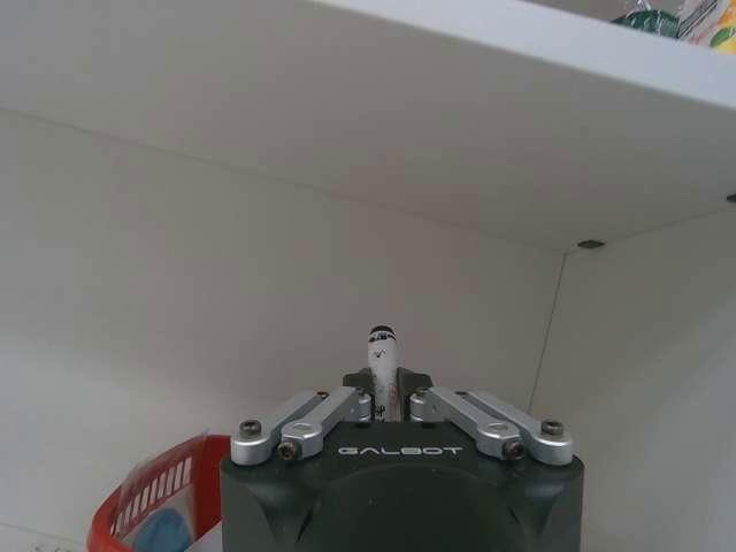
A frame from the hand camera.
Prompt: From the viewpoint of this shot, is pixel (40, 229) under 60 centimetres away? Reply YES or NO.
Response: YES

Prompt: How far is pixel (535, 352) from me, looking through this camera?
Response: It's 36.8 centimetres away.

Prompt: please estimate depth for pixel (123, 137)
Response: Looks like 36.7 centimetres.

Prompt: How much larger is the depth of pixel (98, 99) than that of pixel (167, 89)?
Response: Pixel (98, 99) is farther by 4.5 centimetres.

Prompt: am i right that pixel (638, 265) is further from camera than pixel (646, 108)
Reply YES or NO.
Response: YES

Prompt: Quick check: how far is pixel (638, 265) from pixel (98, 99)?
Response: About 35.3 centimetres, straight-line.

